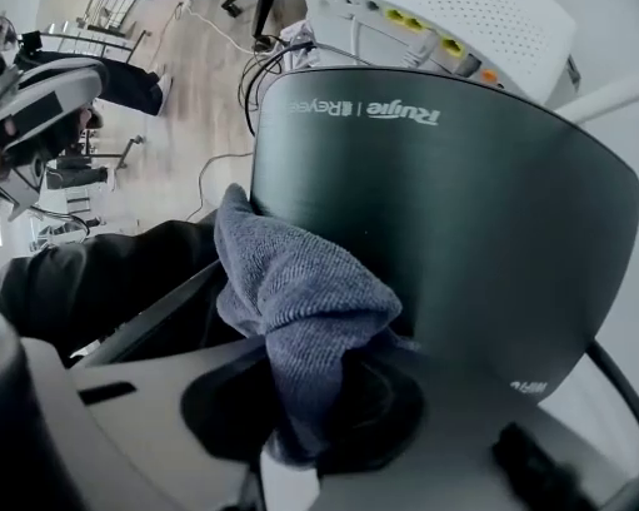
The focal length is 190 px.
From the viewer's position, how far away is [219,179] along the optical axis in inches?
27.07

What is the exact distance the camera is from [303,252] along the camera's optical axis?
9.3 cm

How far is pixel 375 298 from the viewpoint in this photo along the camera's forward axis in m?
0.082

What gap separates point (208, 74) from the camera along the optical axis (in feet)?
1.818

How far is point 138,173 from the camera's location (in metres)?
0.927

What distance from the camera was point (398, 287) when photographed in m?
0.092

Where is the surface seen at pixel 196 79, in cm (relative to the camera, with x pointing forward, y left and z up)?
(58.2, 58.8, 84.2)

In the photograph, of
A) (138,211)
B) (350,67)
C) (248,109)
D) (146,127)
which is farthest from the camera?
(138,211)

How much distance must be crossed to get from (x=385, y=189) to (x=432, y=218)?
2.5 cm

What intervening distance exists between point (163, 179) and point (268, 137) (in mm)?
1202

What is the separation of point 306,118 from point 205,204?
865mm

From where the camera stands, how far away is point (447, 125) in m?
0.064

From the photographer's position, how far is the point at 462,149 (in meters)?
0.065

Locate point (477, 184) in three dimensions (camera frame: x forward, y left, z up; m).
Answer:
(0.068, -0.071, 0.030)

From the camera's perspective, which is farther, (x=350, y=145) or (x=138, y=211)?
(x=138, y=211)

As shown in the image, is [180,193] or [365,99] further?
[180,193]

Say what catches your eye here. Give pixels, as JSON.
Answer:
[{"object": "white perforated box", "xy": [443, 8]}]

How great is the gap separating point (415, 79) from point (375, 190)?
0.187ft
